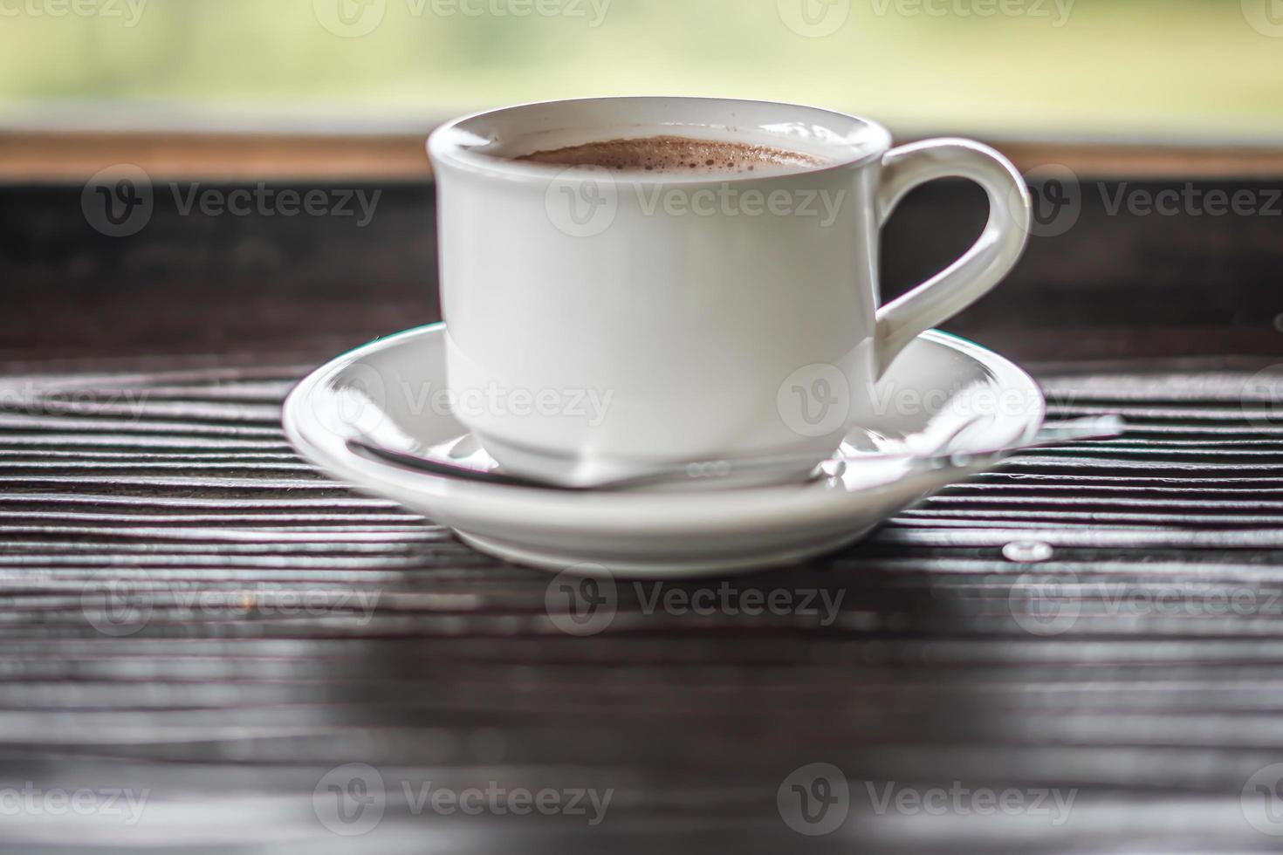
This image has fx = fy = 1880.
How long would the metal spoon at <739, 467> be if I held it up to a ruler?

0.147 m

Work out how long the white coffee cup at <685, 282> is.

0.111 m

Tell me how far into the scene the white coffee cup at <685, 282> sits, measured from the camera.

0.349 m

